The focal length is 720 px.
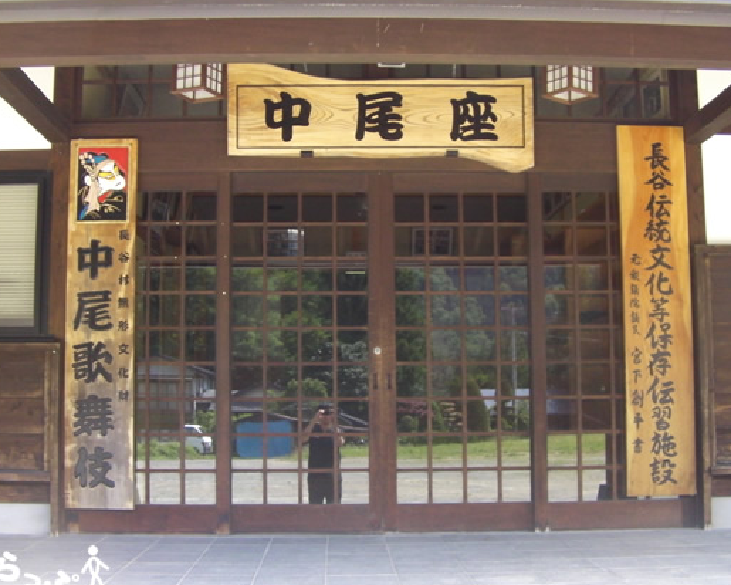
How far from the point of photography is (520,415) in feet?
19.5

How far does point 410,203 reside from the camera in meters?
6.07

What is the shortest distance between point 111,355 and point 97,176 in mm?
1456

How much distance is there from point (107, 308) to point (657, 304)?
4.46 meters

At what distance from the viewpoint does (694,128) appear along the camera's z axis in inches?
229

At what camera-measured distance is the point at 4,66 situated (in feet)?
14.5

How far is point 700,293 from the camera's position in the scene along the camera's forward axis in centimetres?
585

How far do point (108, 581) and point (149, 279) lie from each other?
7.87 ft

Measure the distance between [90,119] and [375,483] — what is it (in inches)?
149

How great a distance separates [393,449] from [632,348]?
2.11m

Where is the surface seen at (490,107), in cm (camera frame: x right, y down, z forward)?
(98, -145, 564)

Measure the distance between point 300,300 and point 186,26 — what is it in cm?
242

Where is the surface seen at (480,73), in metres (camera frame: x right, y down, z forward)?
(0.97, -1.86, 6.11)

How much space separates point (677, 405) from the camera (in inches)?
229

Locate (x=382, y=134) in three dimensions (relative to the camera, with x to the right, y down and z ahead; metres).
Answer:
(0.13, -1.22, 5.58)

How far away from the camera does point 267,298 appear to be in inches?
236

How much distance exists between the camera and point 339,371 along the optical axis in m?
5.95

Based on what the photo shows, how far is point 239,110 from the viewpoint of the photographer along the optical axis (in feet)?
18.2
